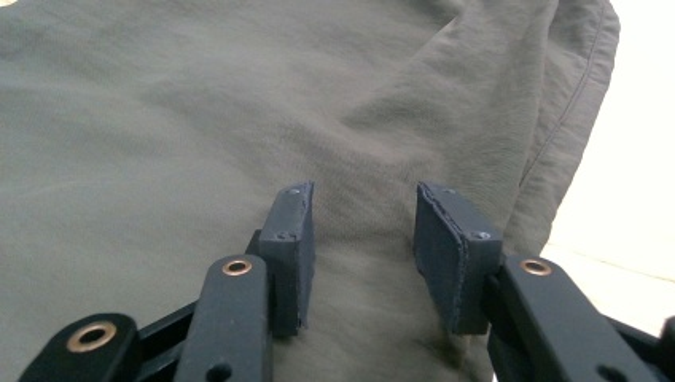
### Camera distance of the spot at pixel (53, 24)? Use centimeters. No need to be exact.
19 centimeters.

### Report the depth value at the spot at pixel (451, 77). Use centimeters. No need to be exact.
16 centimeters.

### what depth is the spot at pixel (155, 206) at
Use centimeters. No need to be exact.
13 centimeters.

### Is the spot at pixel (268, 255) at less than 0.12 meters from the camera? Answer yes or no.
Yes.

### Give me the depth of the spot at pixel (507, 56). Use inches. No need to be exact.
6 inches.

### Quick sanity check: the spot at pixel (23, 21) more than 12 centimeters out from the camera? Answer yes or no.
Yes.

